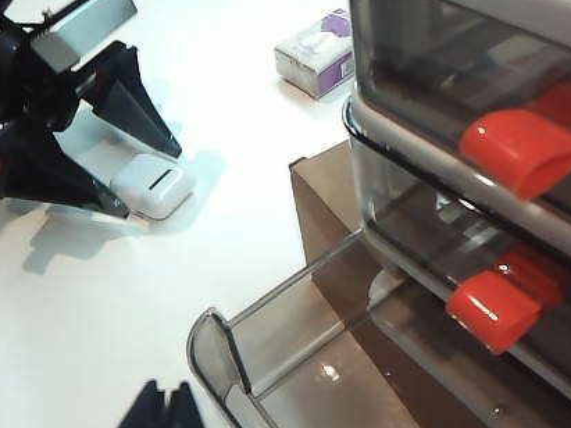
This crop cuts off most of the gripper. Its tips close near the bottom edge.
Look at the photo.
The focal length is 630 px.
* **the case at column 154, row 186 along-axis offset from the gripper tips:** 295 millimeters
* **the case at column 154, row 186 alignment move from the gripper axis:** left: 48 millimeters, then down: 158 millimeters
